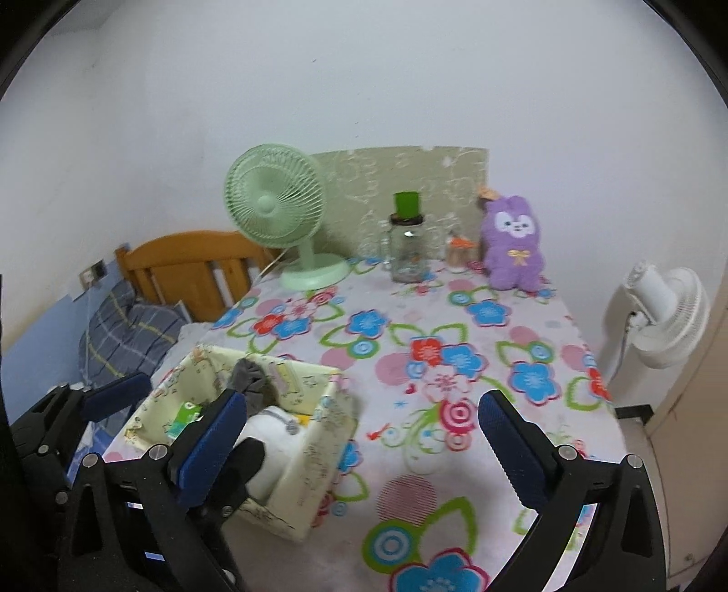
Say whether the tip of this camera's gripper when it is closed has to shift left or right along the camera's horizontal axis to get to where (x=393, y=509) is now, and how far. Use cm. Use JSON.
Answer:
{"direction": "right", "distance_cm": 3.0}

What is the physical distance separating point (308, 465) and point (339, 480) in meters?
0.087

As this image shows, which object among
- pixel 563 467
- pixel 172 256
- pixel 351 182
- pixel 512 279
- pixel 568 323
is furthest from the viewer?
pixel 172 256

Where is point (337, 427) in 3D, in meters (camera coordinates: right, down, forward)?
(-0.022, 0.108, 0.247)

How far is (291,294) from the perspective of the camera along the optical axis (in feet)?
1.985

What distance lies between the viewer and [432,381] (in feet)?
1.178

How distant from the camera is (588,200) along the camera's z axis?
0.487 meters

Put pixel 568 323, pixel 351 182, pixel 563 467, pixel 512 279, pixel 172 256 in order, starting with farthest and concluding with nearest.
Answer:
pixel 172 256
pixel 351 182
pixel 512 279
pixel 568 323
pixel 563 467

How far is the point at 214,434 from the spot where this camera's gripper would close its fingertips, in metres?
0.071

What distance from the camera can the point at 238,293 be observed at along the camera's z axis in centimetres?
88.6

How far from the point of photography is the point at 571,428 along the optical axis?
25.1cm

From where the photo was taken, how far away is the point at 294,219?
49.8cm

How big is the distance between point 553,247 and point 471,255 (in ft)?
0.761

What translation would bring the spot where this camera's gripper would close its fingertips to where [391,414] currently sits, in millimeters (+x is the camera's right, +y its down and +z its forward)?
(35, 87, 193)

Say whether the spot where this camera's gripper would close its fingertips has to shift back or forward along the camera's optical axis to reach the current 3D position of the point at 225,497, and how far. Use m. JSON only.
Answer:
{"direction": "back", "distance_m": 0.054}

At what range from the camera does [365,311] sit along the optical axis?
0.519 metres

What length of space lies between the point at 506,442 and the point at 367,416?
0.257 meters

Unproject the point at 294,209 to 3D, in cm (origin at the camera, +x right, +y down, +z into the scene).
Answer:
(-12.4, -19.0, 48.3)

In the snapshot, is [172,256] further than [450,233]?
Yes

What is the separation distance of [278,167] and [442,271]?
418mm

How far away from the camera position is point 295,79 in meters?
0.505

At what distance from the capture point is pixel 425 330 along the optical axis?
45.3 cm

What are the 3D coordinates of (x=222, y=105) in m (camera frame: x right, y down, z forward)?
(-0.399, -0.592, 0.565)

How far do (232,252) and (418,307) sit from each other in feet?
1.997

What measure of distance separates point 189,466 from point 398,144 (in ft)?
2.218

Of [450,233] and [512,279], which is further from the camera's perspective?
[450,233]

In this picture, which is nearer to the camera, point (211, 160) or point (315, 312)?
point (315, 312)
